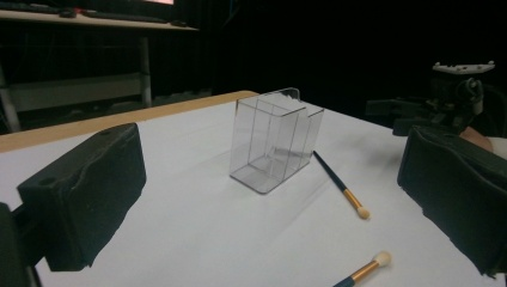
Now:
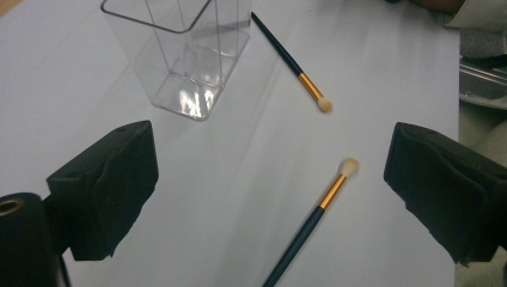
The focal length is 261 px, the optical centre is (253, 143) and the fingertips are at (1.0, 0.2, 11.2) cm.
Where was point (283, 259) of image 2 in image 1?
out of view
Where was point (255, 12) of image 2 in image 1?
[316, 151]
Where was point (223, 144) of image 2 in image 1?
[273, 213]
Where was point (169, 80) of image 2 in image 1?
[246, 167]
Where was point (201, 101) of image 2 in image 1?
[265, 184]
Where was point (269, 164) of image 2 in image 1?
[308, 237]
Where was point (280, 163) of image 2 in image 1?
[318, 239]
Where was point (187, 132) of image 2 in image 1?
[248, 198]
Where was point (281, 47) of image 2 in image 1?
[332, 172]
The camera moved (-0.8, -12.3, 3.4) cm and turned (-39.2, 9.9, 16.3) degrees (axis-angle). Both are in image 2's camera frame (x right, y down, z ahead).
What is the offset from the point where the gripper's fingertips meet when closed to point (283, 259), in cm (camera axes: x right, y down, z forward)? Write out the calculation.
Same point in image 1: out of view, so can't triangulate
Depth ≈ 19.3 cm
Right of the camera = (x − centre x) × depth ÷ focal length = (283 − 253) × 19.3 ÷ 261 = 2.2 cm
Down from the camera = (y − centre y) × depth ÷ focal length = (259 − 143) × 19.3 ÷ 261 = 8.6 cm
From the fingertips = (right, down, depth) − fingertips = (2.2, 8.6, 19.3) − (1.0, 0.2, 11.2) = (1.2, 8.4, 8.1) cm
If I closed now, would that point be between the fingertips? no
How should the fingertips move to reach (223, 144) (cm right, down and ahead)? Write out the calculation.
Same point in image 1: (273, 213)
Lens distortion: small
Without the rotation = (273, 213) rotated by (39.2, -9.9, -16.3) degrees = (219, 26)
Parallax in y = 26 − 144 = -118 px
Pixels from centre = 26 − 143 = -117 px
Depth = (focal length × move down − pixels from centre × move ahead) ÷ parallax = (261 × (-12.3) − (-117) × 3.4) ÷ (-118) = (-3210.3 − (-397.8)) ÷ (-118) = -2812.5 ÷ (-118) = 23.8 cm
Right of the camera = (x − centre x) × depth ÷ focal length = (223 − 253) × 23.8 ÷ 261 = -2.7 cm
Down from the camera = (y − centre y) × depth ÷ focal length = (144 − 143) × 23.8 ÷ 261 = 0.1 cm
From the fingertips = (right, down, depth) − fingertips = (-2.7, 0.1, 23.8) − (1.0, 0.2, 11.2) = (-3.7, -0.1, 12.6) cm
If I closed now, would that point be between the fingertips? no
